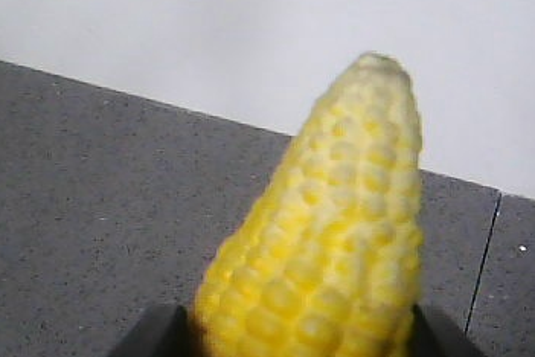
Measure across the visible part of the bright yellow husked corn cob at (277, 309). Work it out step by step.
True size ≈ 3.3 cm
Endpoints: (197, 298), (410, 329)
Size in the image = √((410 − 197)² + (329 − 298)²) = 215 px
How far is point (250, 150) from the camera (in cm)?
63.6
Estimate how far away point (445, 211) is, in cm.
59.2
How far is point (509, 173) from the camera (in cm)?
58.3
